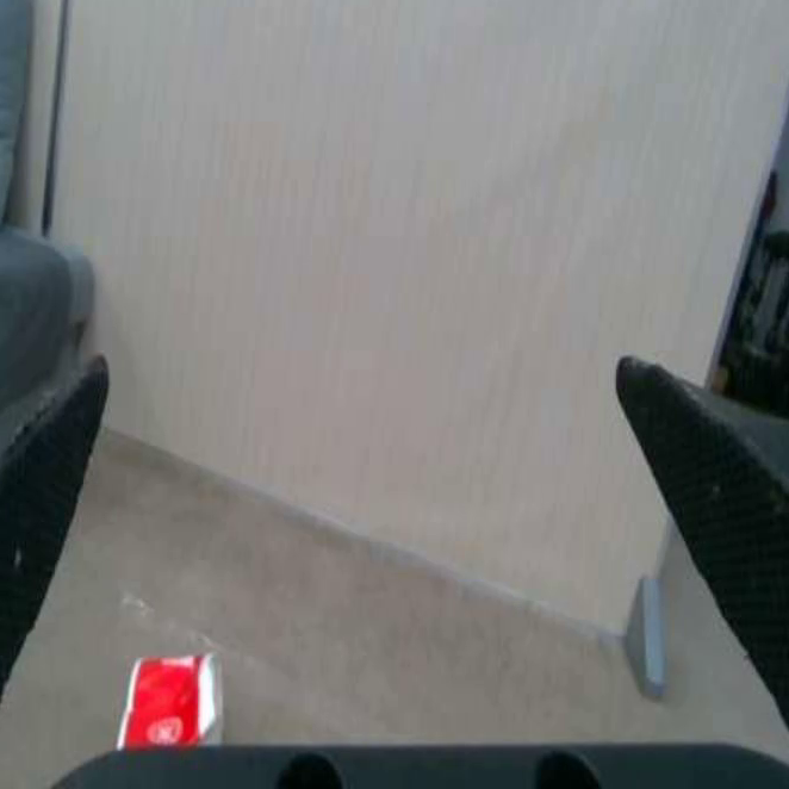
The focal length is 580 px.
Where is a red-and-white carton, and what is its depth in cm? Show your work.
Pixel: (172, 699)
Opposite edges: (124, 703), (222, 698)
Size in pixels = sqrt((222 - 124)**2 + (703 - 698)**2) = 98 px
Real size ~ 10.8 cm
Distance from the camera = focal length * real size / size in pixels = 580 * 10.8 / 98 = 63.9 cm
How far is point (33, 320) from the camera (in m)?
1.080
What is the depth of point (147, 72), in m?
1.177
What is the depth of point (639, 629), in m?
1.051
